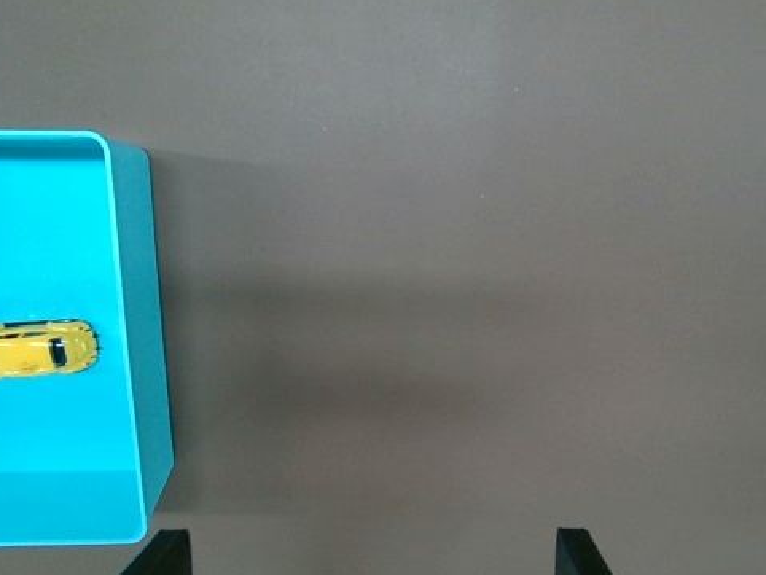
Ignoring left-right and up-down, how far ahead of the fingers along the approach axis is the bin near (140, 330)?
31.9 cm
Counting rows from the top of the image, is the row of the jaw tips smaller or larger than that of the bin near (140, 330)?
larger
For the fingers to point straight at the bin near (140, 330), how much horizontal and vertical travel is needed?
20.4 cm left / 1.5 cm up
